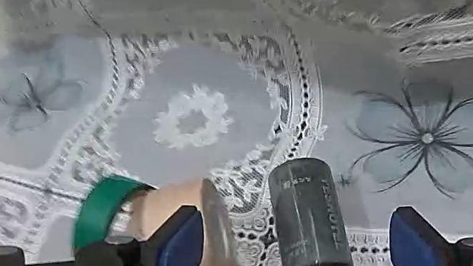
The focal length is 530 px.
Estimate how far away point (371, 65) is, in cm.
25.0
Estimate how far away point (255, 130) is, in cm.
28.0
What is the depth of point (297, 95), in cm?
28.3
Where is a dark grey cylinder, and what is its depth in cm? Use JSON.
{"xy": [315, 246], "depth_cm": 19.9}
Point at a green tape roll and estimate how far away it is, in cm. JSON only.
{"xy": [98, 214], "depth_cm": 20.5}
